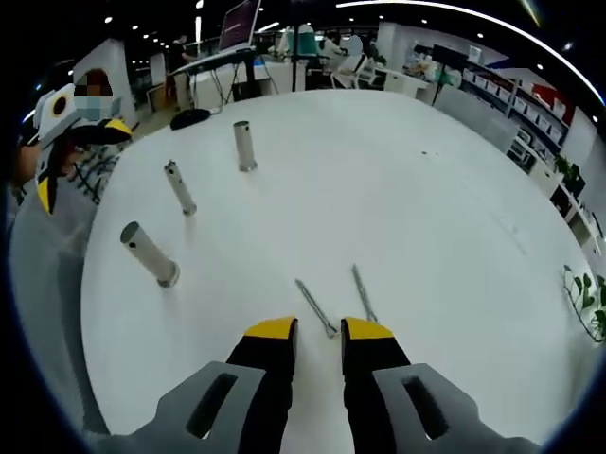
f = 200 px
Does pixel (256, 279) lie beyond 30 centimetres of the camera? Nope.
Estimate how far pixel (256, 279) lies from pixel (425, 214) in the physical scene. No need to be exact. 20 centimetres.
For pixel (425, 214) and pixel (146, 293), whose distance to the camera is larger? Pixel (425, 214).
Estimate the true distance between pixel (337, 286) and pixel (353, 206). No need to be exact. 9 centimetres.
Does pixel (321, 261) sit beyond the 30 centimetres mark from the camera? Nope.
What depth would a depth sensor at the camera report for pixel (421, 253)? No need to be exact. 17 centimetres.
Please tell me the depth of pixel (337, 286) as seen from the camera. No need to be exact. 15 centimetres.
